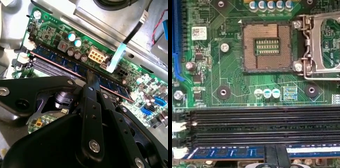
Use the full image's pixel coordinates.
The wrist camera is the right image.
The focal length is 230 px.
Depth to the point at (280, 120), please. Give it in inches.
7.4

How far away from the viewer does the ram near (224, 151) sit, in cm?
18.2

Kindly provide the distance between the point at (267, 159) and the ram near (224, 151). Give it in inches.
2.2

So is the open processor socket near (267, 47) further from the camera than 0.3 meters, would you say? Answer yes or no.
No

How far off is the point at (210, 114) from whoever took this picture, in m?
0.190

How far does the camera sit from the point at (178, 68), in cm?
18.3

